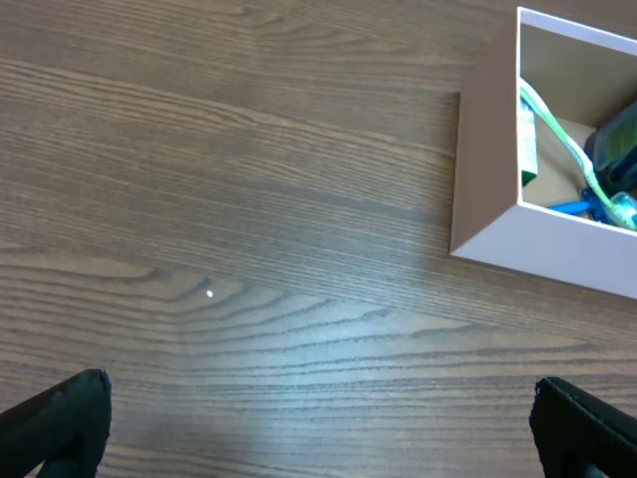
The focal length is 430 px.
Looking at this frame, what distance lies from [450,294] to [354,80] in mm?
225

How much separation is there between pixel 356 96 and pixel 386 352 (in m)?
0.241

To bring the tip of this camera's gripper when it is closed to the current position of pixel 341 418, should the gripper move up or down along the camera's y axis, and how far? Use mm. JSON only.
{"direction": "down", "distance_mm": 94}

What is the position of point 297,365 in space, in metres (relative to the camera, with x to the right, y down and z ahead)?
(-0.015, 0.092, 0.315)

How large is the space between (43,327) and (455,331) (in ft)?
0.997

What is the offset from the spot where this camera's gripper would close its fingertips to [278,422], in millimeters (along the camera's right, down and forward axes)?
(-29, 94, 204)

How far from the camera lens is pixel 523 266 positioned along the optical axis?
35.8cm

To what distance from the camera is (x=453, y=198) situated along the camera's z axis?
15.31 inches

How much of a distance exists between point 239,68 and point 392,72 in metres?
0.152

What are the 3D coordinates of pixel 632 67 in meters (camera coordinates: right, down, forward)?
(0.277, -0.152, 0.372)

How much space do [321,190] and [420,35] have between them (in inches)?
8.86

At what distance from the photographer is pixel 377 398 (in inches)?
12.38

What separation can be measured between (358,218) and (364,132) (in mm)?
89

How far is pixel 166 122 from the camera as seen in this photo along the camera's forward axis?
37.2cm

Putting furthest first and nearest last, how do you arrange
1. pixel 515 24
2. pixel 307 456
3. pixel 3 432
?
pixel 515 24 > pixel 307 456 > pixel 3 432

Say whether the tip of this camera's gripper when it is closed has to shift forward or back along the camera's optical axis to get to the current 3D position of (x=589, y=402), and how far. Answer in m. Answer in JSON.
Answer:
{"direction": "back", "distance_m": 0.018}

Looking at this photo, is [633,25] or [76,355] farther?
[633,25]

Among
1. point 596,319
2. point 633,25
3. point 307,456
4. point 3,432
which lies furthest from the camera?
point 633,25

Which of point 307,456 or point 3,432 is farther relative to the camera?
point 307,456

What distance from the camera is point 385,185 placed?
383 mm

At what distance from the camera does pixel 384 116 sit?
412 mm

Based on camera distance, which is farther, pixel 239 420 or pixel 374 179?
pixel 374 179

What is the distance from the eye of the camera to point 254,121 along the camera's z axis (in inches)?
15.21

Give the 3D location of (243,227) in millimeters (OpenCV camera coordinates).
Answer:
(-60, -9, 348)

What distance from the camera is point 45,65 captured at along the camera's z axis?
375 mm

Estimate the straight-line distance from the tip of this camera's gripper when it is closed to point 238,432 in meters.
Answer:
0.227

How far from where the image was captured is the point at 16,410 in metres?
0.072
